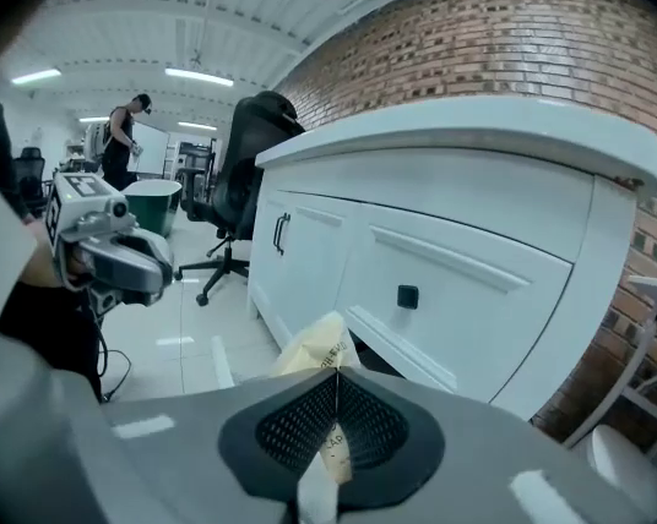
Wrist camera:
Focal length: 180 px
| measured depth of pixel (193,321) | 78.7 cm. |
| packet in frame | True. |
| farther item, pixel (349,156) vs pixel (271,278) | Pixel (271,278). |
